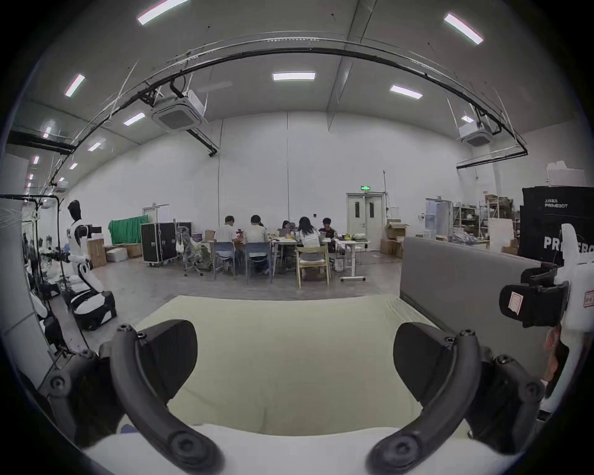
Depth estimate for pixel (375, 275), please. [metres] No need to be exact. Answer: 3.47 m
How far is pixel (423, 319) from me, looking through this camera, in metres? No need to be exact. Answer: 0.87 m
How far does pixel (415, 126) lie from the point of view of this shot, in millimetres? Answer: 5668 mm
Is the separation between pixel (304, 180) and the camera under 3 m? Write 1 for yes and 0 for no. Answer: 0
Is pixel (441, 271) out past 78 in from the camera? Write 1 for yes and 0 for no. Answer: 0
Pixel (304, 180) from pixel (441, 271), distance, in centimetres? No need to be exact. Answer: 554 cm
